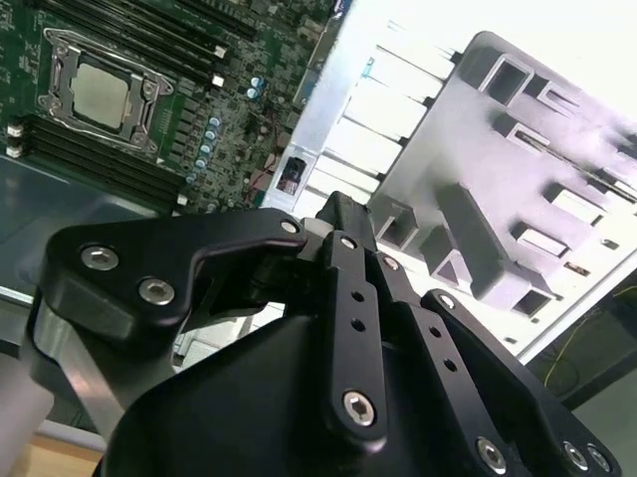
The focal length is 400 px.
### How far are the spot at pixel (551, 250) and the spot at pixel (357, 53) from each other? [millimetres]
Just about 330 millimetres.

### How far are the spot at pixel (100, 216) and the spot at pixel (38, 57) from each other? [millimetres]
Just about 135 millimetres.

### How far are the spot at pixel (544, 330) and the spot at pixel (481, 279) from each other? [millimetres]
Just about 275 millimetres.

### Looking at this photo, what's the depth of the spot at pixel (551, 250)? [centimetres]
39.4 centimetres or so.

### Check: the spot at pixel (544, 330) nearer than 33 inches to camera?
Yep.

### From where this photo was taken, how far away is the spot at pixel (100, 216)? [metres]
Approximately 0.351 metres.

